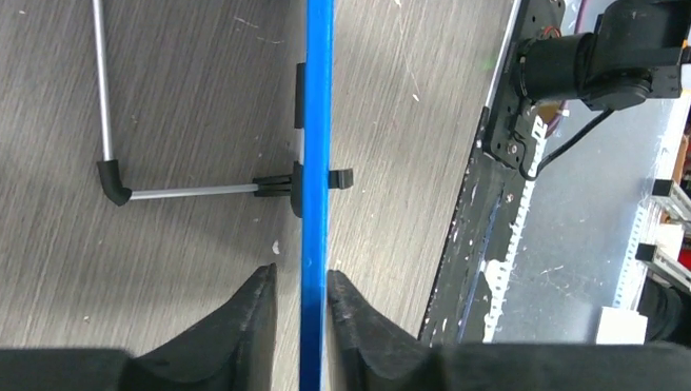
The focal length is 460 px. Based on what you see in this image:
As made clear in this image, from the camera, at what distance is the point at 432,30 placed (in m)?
0.416

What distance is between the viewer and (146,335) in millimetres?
268

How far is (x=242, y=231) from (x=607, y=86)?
0.344m

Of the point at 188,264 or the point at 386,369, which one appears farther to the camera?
the point at 188,264

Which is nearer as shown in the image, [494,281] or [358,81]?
[358,81]

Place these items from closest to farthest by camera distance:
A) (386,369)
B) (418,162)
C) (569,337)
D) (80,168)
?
(386,369)
(80,168)
(418,162)
(569,337)

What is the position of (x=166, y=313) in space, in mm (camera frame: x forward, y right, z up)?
(276, -113, -75)

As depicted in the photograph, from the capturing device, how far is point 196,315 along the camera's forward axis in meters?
0.289

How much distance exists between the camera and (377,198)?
15.40 inches

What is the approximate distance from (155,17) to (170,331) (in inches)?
7.49

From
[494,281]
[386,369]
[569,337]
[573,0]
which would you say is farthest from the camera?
[569,337]

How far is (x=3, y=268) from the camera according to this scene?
8.51 inches

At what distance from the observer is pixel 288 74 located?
320mm

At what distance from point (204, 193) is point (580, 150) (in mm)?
528

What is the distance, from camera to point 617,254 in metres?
0.753

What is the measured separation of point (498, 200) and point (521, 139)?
0.224 ft

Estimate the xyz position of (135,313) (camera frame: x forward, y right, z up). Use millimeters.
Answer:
(263, -128, -72)

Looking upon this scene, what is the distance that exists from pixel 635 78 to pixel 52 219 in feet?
1.488

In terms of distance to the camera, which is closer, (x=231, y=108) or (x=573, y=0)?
(x=231, y=108)

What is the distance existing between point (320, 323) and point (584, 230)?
64.1 cm

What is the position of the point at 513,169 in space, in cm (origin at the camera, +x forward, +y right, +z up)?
(51.6, 18.2, 2.8)

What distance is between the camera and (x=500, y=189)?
51.1 cm

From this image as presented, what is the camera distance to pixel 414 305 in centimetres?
43.8
